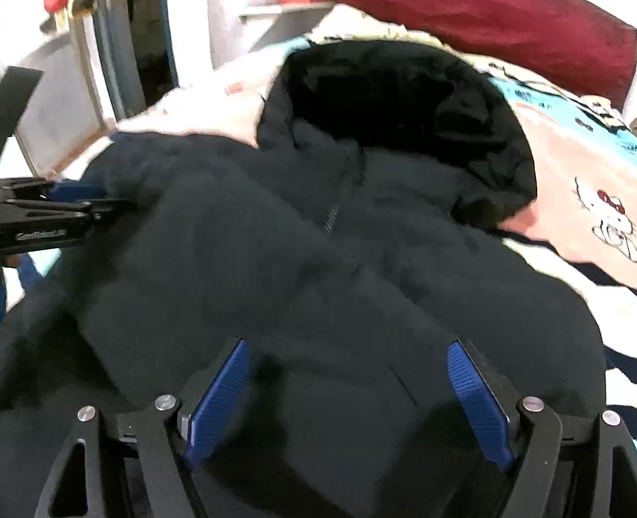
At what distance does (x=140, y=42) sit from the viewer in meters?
1.512

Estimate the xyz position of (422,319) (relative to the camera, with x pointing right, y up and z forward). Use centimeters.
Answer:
(5.2, -3.1, 14.4)

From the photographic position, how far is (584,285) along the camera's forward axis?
243 millimetres

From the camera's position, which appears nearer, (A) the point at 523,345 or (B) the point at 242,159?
(A) the point at 523,345

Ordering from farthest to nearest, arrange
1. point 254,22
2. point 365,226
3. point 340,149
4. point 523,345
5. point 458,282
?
point 254,22, point 340,149, point 365,226, point 458,282, point 523,345

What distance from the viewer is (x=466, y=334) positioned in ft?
0.472

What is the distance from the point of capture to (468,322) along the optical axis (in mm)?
147

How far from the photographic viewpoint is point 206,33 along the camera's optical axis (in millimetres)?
930

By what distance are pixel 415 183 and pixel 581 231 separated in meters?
0.300

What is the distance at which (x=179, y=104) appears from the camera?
0.583m

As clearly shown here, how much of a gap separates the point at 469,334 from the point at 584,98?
1.417m

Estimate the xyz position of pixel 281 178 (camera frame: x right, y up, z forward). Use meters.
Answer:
(-0.037, 0.076, 0.280)

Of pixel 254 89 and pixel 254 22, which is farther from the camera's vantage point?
pixel 254 22

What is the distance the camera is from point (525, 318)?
0.143 m

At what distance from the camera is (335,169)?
0.941 ft

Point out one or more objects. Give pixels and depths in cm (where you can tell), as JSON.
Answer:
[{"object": "jacket", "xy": [323, 280]}, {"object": "hood", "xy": [392, 93], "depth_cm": 29.7}, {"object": "pink cartoon blanket", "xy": [626, 221]}]

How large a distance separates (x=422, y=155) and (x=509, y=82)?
0.819 m

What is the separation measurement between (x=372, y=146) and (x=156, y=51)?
2.449 meters
